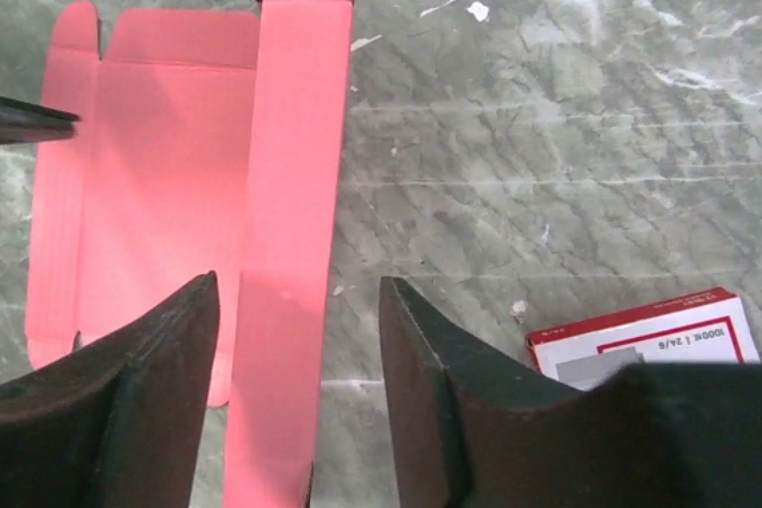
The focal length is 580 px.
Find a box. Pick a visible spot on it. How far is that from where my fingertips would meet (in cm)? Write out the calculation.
Where the fingertips would meet: pixel (299, 289), depth ≈ 14.9 cm
Box: pixel (687, 329), depth ≈ 19.2 cm
Ahead = object depth - fingertip depth = 19.2 - 14.9 = 4.3 cm
Right of the fingertips ≈ 12.8 cm
Down from the fingertips ≈ 1.9 cm
Total distance = √(ahead² + right² + down²) = √(4.3² + 12.8² + 1.9²) = 13.6 cm
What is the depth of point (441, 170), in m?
0.221
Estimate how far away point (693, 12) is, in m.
0.202
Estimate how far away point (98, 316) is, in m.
0.248
